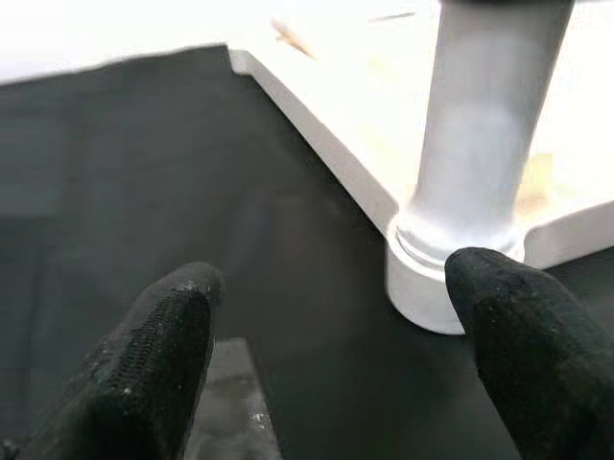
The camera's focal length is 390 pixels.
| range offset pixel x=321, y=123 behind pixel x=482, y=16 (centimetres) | 17 |
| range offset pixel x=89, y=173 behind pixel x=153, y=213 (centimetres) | 5 |
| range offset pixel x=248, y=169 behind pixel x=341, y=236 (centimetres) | 6 |
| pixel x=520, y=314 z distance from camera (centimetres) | 7 |
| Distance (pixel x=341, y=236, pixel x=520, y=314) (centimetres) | 17 |
